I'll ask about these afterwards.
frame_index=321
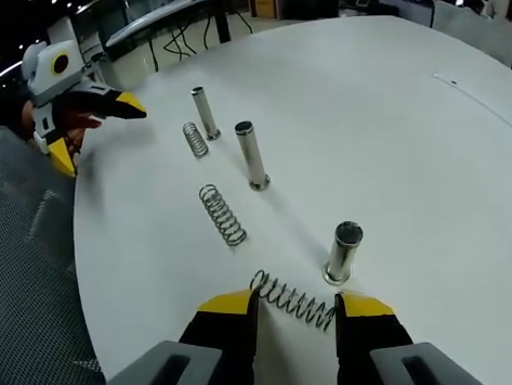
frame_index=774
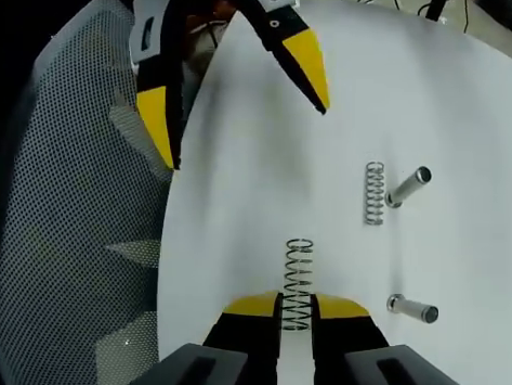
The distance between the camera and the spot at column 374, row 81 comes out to 212mm.
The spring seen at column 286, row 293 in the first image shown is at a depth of 130mm.
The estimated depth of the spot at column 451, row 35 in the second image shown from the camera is 229mm.
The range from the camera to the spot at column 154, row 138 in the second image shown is 126mm.
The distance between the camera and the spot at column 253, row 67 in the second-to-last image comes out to 350mm.
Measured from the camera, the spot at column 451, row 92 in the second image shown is 192mm away.
